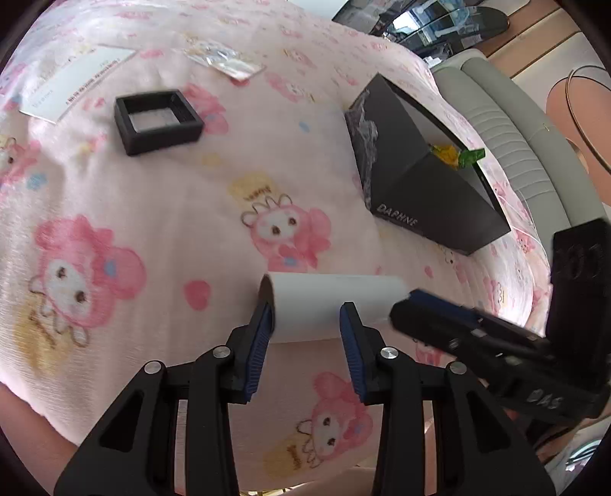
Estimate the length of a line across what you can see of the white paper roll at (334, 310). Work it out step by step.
Physical size ≈ 3.7 cm
Edges: (334, 274), (334, 337)
Size in pixels = 337 - 274 = 63 px
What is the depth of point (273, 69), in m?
0.291
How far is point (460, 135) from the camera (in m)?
0.633
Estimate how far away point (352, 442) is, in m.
0.135
